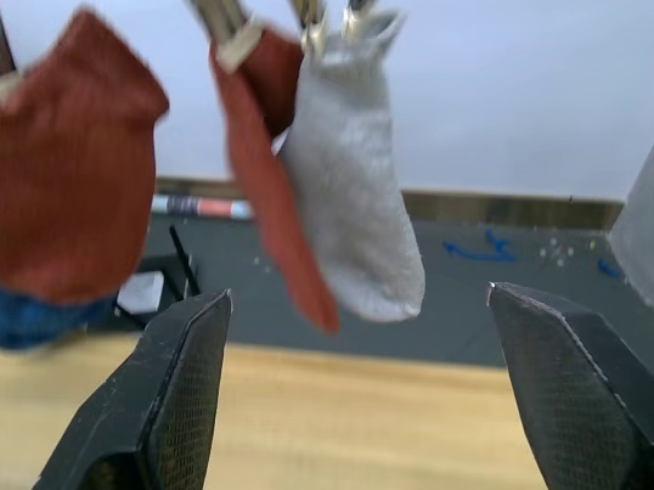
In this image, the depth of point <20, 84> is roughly 188 mm.
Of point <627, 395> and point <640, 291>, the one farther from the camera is point <640, 291>.
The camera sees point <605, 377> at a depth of 66 mm.
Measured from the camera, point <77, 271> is 254 mm away.
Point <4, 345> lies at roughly 289 mm from the camera.
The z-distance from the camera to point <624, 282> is 1045 mm.
